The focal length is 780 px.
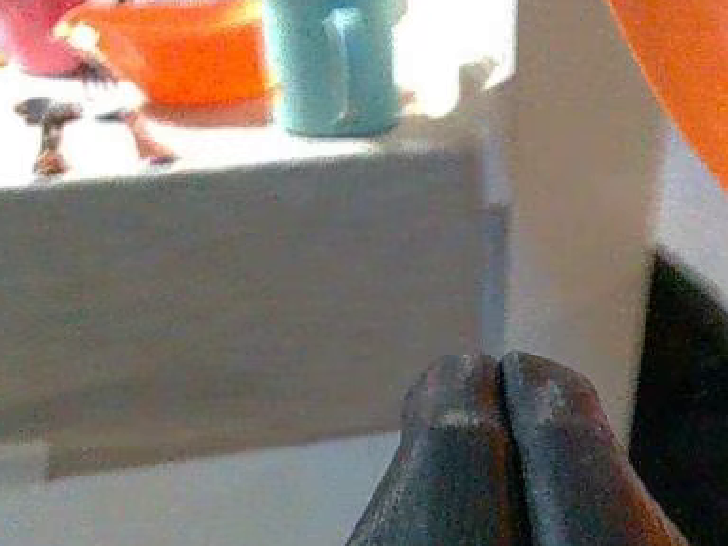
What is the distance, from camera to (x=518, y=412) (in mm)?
78

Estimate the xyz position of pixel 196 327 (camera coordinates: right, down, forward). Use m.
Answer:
(-0.086, 0.029, 0.412)

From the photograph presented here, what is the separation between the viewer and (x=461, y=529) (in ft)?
0.198

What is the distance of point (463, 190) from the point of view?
1.298 feet

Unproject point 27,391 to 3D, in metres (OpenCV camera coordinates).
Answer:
(-0.175, 0.063, 0.416)

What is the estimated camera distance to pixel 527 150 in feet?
1.278

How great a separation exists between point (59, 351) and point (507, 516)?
1.261 feet

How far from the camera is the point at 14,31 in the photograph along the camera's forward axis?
2.076 feet

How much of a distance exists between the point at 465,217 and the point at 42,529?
30.6cm

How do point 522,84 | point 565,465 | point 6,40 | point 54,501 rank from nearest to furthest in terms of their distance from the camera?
1. point 565,465
2. point 522,84
3. point 54,501
4. point 6,40

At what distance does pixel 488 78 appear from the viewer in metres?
0.384

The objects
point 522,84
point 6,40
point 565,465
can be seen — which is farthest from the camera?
point 6,40

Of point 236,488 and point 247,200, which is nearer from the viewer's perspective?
point 247,200

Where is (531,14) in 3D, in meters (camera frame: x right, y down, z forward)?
(0.078, -0.119, 0.359)

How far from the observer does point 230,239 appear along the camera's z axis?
0.396m

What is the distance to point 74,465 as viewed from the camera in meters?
0.441

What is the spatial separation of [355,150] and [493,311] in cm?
11.9

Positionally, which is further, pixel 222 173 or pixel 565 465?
pixel 222 173

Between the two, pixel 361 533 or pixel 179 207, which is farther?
pixel 179 207

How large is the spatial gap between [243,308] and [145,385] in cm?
7.0

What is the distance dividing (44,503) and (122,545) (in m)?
0.053

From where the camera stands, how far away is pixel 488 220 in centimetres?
40.4

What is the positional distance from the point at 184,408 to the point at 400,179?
0.173 metres
